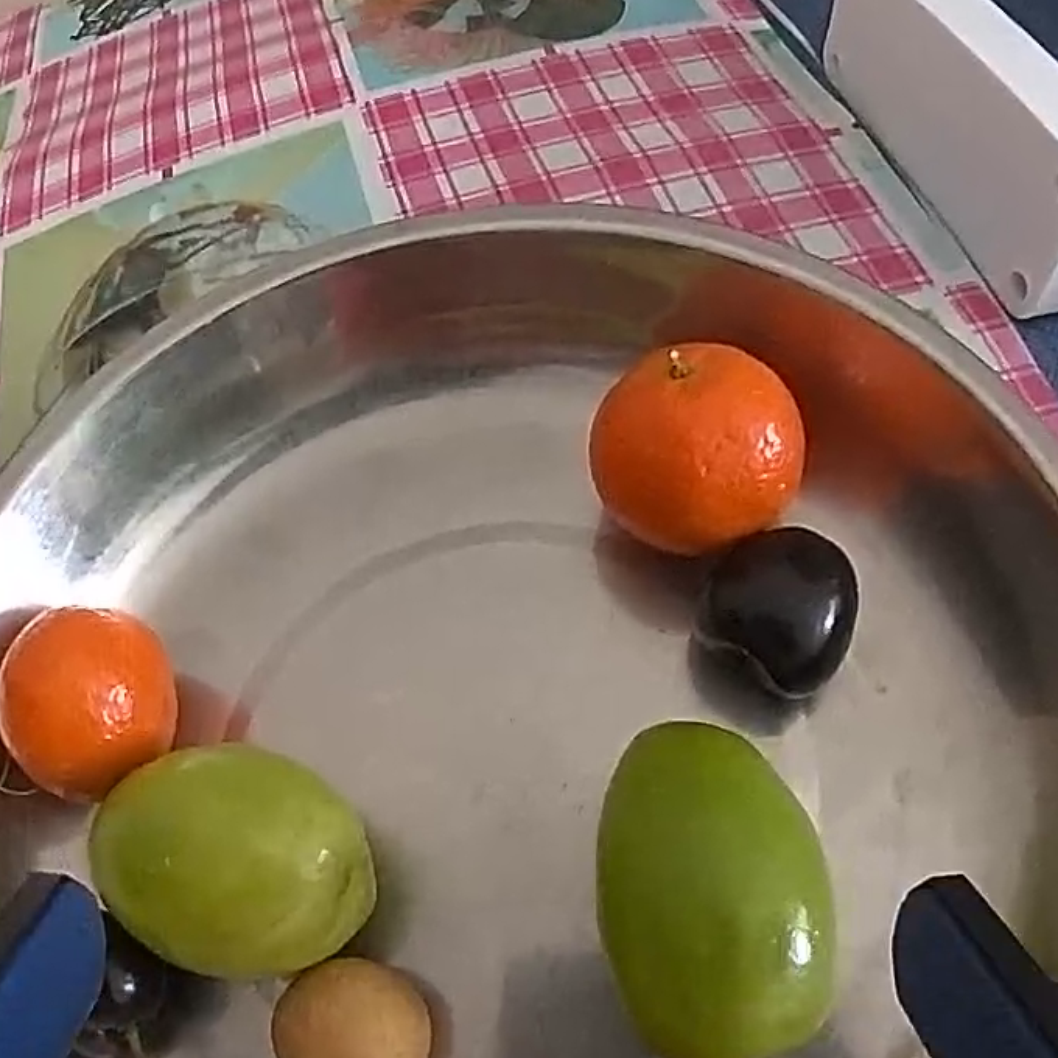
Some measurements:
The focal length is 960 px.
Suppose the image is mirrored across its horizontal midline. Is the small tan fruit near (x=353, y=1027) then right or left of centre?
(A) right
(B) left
B
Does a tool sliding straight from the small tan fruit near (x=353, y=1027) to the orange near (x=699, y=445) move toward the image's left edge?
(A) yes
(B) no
B
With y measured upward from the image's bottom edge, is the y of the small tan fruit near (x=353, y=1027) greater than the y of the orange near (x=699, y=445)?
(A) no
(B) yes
A
